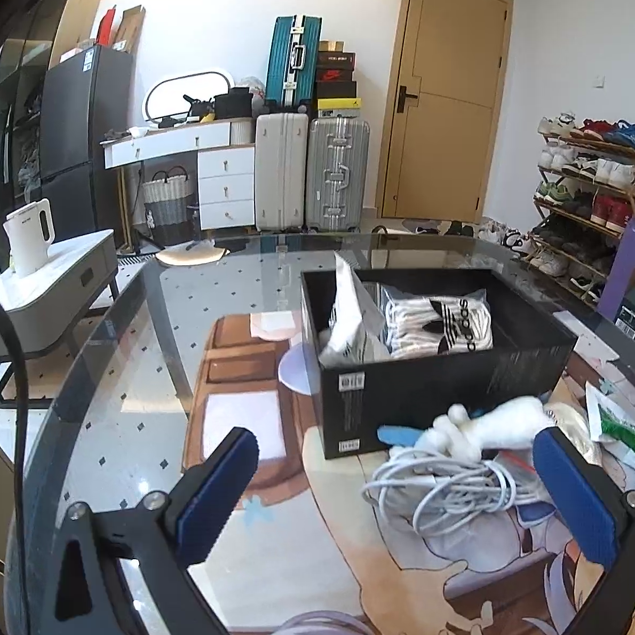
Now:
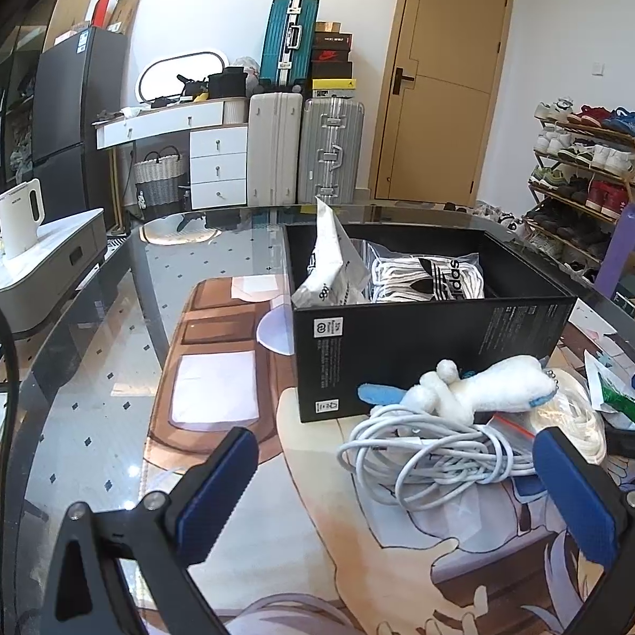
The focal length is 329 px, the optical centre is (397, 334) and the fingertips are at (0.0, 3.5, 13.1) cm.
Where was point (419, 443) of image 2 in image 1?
[434, 481]
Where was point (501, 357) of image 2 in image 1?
[506, 397]
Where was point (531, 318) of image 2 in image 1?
[534, 360]
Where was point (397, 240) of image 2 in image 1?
[408, 282]
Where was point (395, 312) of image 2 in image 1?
[411, 364]
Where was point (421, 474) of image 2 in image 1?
[435, 505]
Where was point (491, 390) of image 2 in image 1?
[497, 430]
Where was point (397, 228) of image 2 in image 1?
[409, 271]
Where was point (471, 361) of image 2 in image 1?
[479, 400]
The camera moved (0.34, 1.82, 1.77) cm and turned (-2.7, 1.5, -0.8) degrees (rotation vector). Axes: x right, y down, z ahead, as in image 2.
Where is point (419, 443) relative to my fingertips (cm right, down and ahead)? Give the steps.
Same point in image 1: (434, 481)
Lens distortion: too large to triangulate
Depth by eye ≈ 13.2 cm
Right of the camera ≈ 0.9 cm
Down from the camera ≈ 4.6 cm
Offset = (right, down, depth) - fingertips = (0.9, 4.6, 13.2) - (0.0, 3.5, 13.1) = (0.9, 1.1, 0.1) cm
If I closed now, would that point be between the fingertips? maybe
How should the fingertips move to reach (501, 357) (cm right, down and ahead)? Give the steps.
Same point in image 1: (506, 397)
Lens distortion: too large to triangulate
Depth by eye ≈ 19.8 cm
Right of the camera ≈ 6.5 cm
Down from the camera ≈ 1.4 cm
Offset = (right, down, depth) - fingertips = (6.5, 1.4, 19.8) - (0.0, 3.5, 13.1) = (6.5, -2.1, 6.7) cm
If I closed now, would that point be between the fingertips? no
